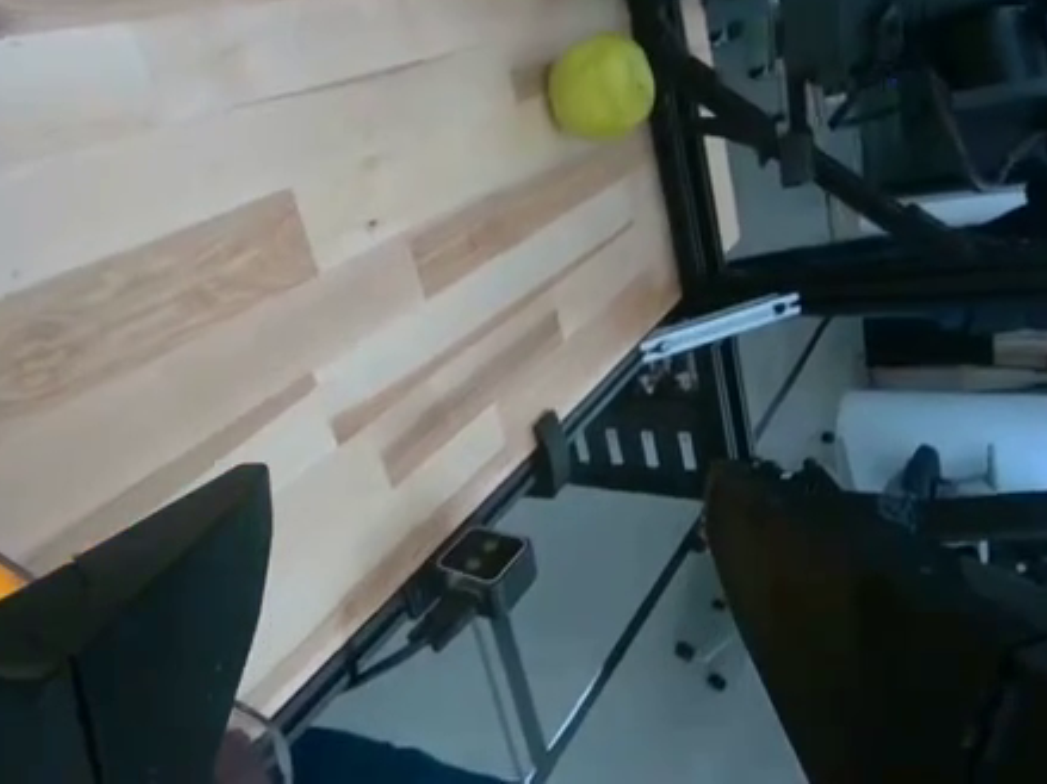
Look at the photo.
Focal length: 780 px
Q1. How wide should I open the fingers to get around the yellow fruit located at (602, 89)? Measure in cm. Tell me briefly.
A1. Around 8.0 cm, I'd say.

